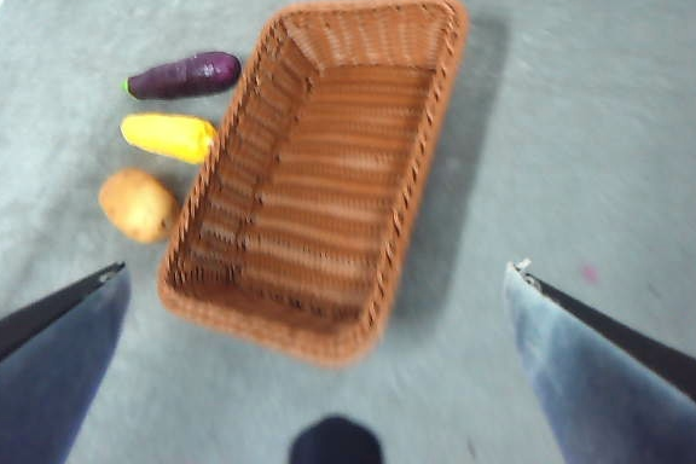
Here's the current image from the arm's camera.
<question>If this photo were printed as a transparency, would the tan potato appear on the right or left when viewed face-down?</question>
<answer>Right.</answer>
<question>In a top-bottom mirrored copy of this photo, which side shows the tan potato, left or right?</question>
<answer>Left.</answer>
